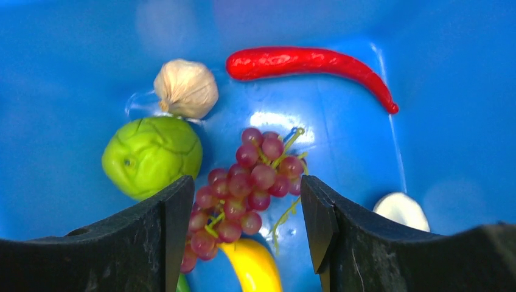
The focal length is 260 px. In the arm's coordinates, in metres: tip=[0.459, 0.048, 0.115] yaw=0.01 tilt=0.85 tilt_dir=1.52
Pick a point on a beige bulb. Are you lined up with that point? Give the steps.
Beige bulb: at (185, 85)
Going straight down, the gripper lands at: (245, 169)
Gap right in the image ≈ -0.043 m
Gap up in the image ≈ 0.063 m
Image right, in the arm's axes = (cos(yaw), sin(yaw)) = (cos(0.01), sin(0.01)) = (1.000, 0.010)
Image up, in the arm's axes = (-sin(yaw), cos(yaw)) = (-0.010, 1.000)
Move = gap right · image right + gap up · image up = -0.043 · (1.000, 0.010) + 0.063 · (-0.010, 1.000) = (-0.044, 0.063) m
Goal = tip + move = (0.459, 0.048) + (-0.044, 0.063) = (0.415, 0.111) m
Distance to move = √((-0.044)² + 0.063²) = 0.077 m
Lined up (within 0.02 m)? 0.077 ≥ 0.02, so no
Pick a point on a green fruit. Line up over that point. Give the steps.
Green fruit: at (153, 152)
Going straight down, the gripper lands at: (245, 169)
Gap right in the image ≈ -0.061 m
Gap up in the image ≈ 0.015 m
Image right, in the arm's axes = (cos(yaw), sin(yaw)) = (cos(0.01), sin(0.01)) = (1.000, 0.010)
Image up, in the arm's axes = (-sin(yaw), cos(yaw)) = (-0.010, 1.000)
Move = gap right · image right + gap up · image up = -0.061 · (1.000, 0.010) + 0.015 · (-0.010, 1.000) = (-0.061, 0.014) m
Goal = tip + move = (0.459, 0.048) + (-0.061, 0.014) = (0.398, 0.062) m
Distance to move = √((-0.061)² + 0.014²) = 0.063 m
Lined up before moving (within 0.02 m)? 0.063 ≥ 0.02, so no
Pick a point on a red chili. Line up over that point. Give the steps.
Red chili: at (264, 62)
Going straight down, the gripper lands at: (245, 169)
Gap right in the image ≈ 0.017 m
Gap up in the image ≈ 0.085 m
Image right, in the arm's axes = (cos(yaw), sin(yaw)) = (cos(0.01), sin(0.01)) = (1.000, 0.010)
Image up, in the arm's axes = (-sin(yaw), cos(yaw)) = (-0.010, 1.000)
Move = gap right · image right + gap up · image up = 0.017 · (1.000, 0.010) + 0.085 · (-0.010, 1.000) = (0.016, 0.085) m
Goal = tip + move = (0.459, 0.048) + (0.016, 0.085) = (0.475, 0.133) m
Distance to move = √(0.016² + 0.085²) = 0.086 m
Lined up before moving (within 0.02 m)? 0.086 ≥ 0.02, so no
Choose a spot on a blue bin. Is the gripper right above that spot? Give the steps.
Blue bin: at (86, 48)
Going straight down, the gripper lands at: (245, 169)
Gap right in the image ≈ -0.093 m
Gap up in the image ≈ 0.077 m
Image right, in the arm's axes = (cos(yaw), sin(yaw)) = (cos(0.01), sin(0.01)) = (1.000, 0.010)
Image up, in the arm's axes = (-sin(yaw), cos(yaw)) = (-0.010, 1.000)
Move = gap right · image right + gap up · image up = -0.093 · (1.000, 0.010) + 0.077 · (-0.010, 1.000) = (-0.094, 0.076) m
Goal = tip + move = (0.459, 0.048) + (-0.094, 0.076) = (0.365, 0.124) m
Distance to move = √((-0.094)² + 0.076²) = 0.121 m
Lined up (within 0.02 m)? 0.121 ≥ 0.02, so no
